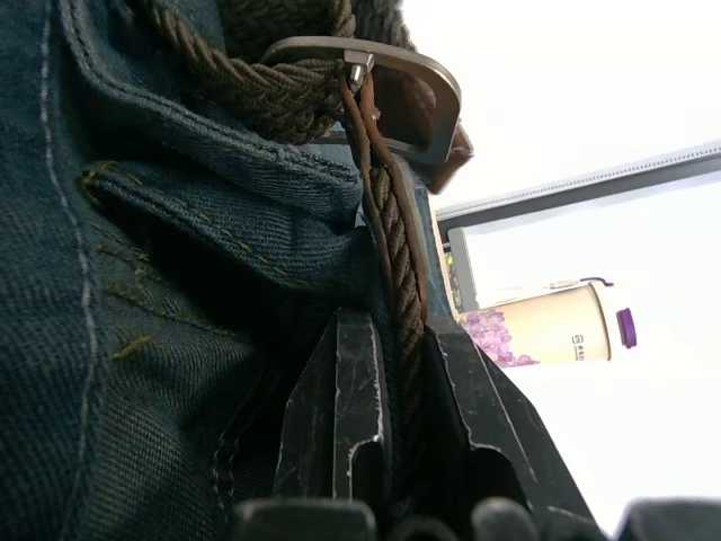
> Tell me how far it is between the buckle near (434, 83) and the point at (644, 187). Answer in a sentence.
The estimated distance from the point at (644, 187) to the buckle near (434, 83) is 80.1cm.
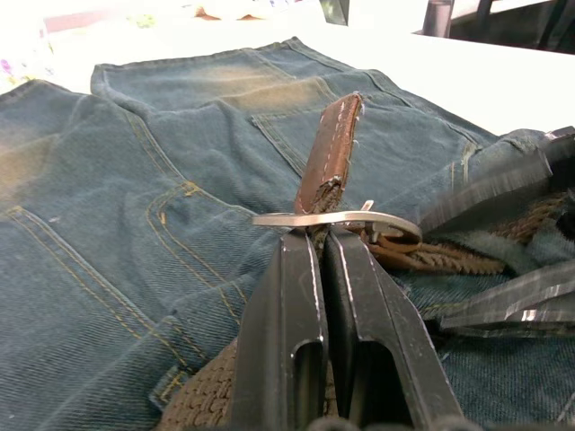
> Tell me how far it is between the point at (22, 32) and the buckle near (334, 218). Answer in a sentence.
The estimated distance from the buckle near (334, 218) to the point at (22, 32) is 42.4cm.
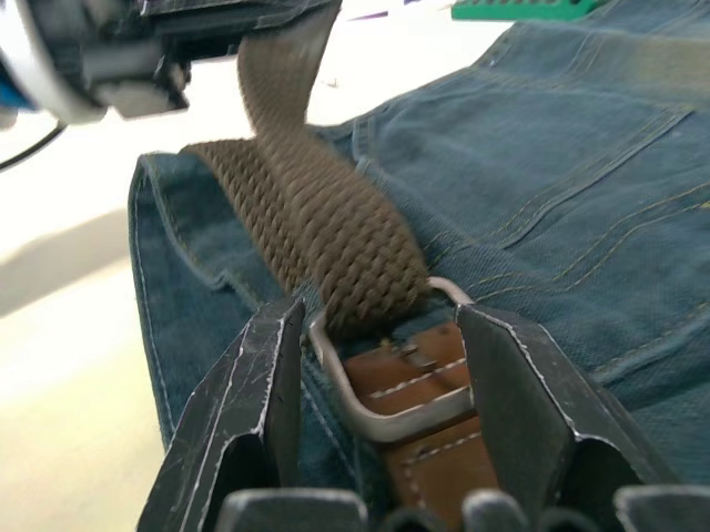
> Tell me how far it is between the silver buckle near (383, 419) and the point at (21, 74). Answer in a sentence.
The estimated distance from the point at (21, 74) to the silver buckle near (383, 419) is 16.9cm.
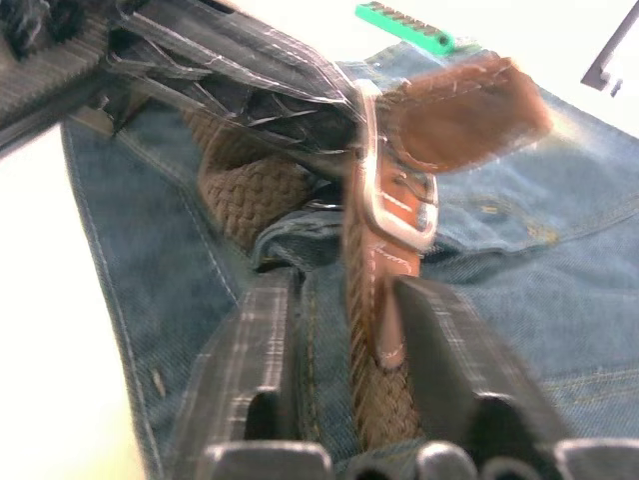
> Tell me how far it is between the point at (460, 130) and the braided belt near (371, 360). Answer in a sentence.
The estimated distance from the braided belt near (371, 360) to the point at (460, 130) is 6.3cm.
